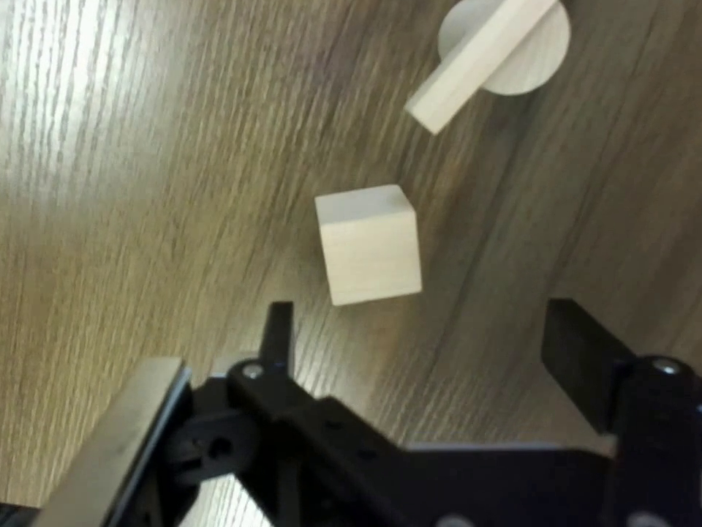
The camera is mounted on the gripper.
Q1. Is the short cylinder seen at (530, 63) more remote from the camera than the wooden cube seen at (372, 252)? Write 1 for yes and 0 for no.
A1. 0

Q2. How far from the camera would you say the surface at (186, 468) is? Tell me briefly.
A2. 10.6 cm from the camera.

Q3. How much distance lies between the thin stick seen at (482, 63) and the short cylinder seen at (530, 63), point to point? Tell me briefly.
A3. Straight line: 1.8 cm.

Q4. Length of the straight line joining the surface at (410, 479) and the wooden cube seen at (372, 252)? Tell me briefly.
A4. Roughly 9.8 cm.

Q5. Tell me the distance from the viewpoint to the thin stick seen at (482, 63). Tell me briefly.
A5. Somewhere near 13.9 cm.

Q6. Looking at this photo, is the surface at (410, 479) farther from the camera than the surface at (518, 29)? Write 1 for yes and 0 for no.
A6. 0

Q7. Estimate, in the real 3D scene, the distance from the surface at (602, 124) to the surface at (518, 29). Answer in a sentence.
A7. I'd say 7.5 cm.

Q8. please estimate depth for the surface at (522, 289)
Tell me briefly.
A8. 21.7 cm.

